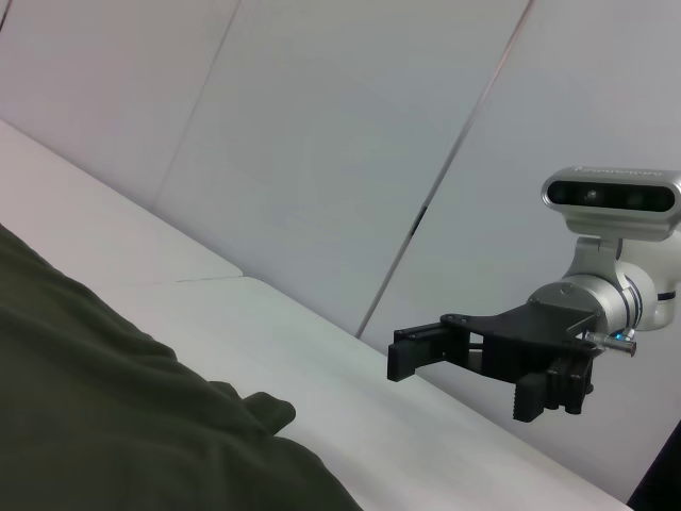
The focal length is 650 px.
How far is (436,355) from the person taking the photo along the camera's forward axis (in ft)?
1.498

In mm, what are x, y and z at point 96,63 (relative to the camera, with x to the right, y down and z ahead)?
(-380, -316, 1049)

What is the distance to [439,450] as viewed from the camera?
0.664 meters

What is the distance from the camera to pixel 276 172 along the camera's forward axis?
94.9cm

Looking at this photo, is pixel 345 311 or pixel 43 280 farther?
pixel 345 311

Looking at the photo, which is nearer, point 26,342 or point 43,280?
point 26,342

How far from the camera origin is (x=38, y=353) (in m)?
0.472

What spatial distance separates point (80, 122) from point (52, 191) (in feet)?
0.756

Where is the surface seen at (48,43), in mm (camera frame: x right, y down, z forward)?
(-467, -356, 1073)

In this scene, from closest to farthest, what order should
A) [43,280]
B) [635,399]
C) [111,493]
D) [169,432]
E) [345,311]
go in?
[111,493], [169,432], [43,280], [635,399], [345,311]

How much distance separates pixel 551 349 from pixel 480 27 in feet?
1.871

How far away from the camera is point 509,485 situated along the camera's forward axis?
662mm

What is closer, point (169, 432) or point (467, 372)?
point (169, 432)

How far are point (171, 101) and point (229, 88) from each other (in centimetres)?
10.1

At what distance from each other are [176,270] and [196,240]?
7.54 inches

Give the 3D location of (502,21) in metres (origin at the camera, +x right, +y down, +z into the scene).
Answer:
(0.214, -0.302, 0.828)

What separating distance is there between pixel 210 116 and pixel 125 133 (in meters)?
0.155

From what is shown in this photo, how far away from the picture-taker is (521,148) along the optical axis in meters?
0.822

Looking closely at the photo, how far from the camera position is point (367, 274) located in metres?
0.902

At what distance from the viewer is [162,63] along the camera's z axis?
1.011 metres

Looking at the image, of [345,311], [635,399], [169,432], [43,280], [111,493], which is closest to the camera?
[111,493]

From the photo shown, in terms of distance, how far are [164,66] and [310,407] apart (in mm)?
637

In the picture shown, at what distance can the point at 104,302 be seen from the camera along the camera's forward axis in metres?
0.591
